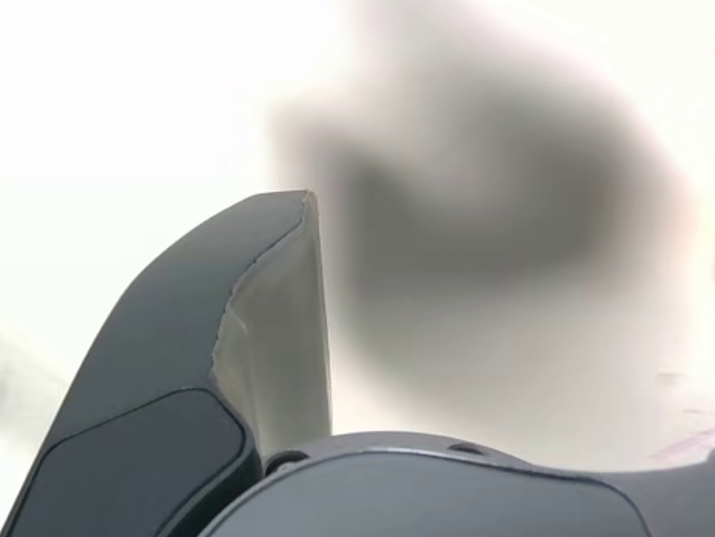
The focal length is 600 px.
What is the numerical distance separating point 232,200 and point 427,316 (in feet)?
0.300

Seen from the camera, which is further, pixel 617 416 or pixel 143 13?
pixel 617 416

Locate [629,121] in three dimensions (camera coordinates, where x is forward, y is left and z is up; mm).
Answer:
(201, -88, 48)

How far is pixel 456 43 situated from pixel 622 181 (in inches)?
2.95

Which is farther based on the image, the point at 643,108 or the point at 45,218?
the point at 45,218

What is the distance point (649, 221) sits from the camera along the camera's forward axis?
8.58 inches

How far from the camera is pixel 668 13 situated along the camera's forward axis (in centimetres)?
18.3

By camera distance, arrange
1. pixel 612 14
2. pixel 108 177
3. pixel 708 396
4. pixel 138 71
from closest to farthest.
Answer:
pixel 612 14, pixel 138 71, pixel 108 177, pixel 708 396

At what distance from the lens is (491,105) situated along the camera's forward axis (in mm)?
202

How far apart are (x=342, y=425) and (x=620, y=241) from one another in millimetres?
146

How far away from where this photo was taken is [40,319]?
10.68 inches

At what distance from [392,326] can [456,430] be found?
64 millimetres

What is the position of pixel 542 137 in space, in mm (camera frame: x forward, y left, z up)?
(206, -62, 44)

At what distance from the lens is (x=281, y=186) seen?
224 millimetres

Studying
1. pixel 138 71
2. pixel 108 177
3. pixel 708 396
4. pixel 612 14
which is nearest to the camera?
pixel 612 14

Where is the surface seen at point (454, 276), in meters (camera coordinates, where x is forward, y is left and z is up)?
(0.238, -0.037, -0.003)

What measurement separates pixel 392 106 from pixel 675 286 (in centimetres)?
12.5

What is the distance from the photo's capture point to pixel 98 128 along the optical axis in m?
0.219

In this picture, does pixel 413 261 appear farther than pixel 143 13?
Yes

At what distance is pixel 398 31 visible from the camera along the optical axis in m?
0.192

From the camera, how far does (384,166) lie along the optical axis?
0.216 meters

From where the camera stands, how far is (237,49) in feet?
0.654

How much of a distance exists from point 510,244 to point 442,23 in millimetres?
84
